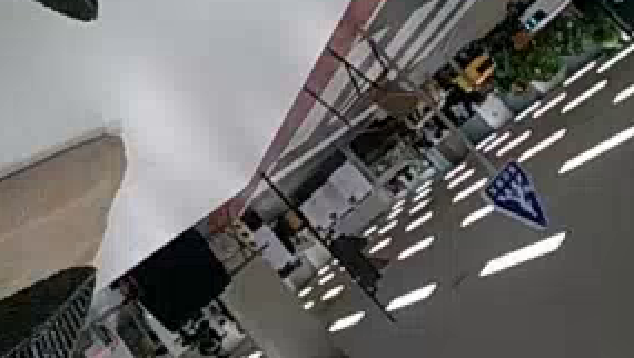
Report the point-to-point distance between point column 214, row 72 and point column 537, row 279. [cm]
505.5 cm
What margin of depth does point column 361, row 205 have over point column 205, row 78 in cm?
902.2 cm
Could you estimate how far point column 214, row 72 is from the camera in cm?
49.0 cm
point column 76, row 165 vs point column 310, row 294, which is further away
point column 310, row 294
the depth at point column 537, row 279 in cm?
489.1 cm
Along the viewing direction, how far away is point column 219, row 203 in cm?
106.8 cm
